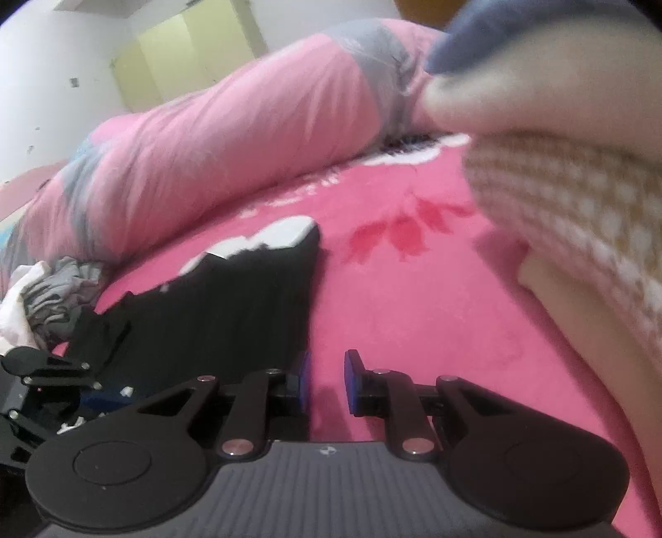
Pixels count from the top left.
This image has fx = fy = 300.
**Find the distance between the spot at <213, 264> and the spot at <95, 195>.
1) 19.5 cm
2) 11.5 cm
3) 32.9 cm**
3

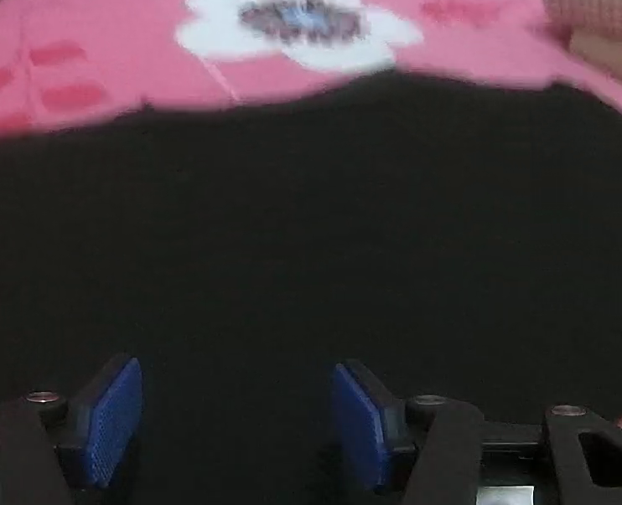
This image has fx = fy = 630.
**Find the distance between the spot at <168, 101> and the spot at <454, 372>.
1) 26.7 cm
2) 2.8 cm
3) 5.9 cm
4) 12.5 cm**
1

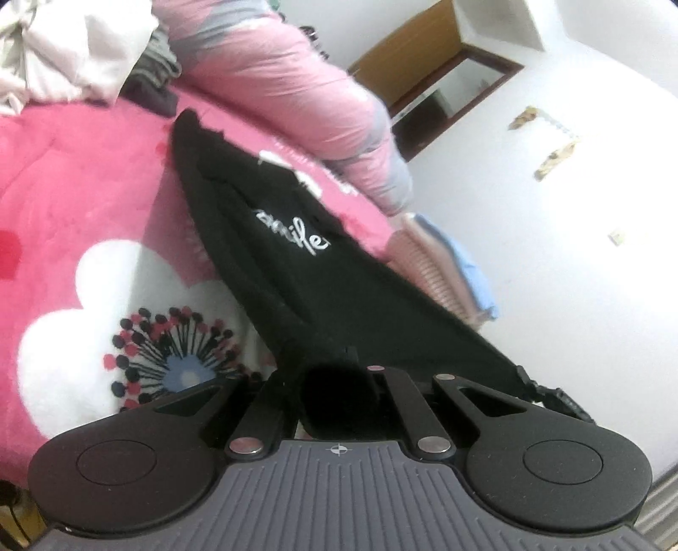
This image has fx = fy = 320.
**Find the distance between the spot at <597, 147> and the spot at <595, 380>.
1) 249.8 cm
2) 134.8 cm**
2

